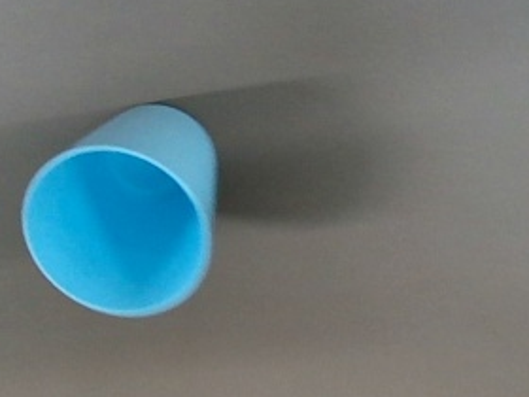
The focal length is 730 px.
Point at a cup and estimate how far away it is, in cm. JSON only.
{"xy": [118, 210], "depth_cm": 36.5}
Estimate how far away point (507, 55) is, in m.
0.32
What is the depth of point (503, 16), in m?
0.32
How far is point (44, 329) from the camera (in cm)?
42.5
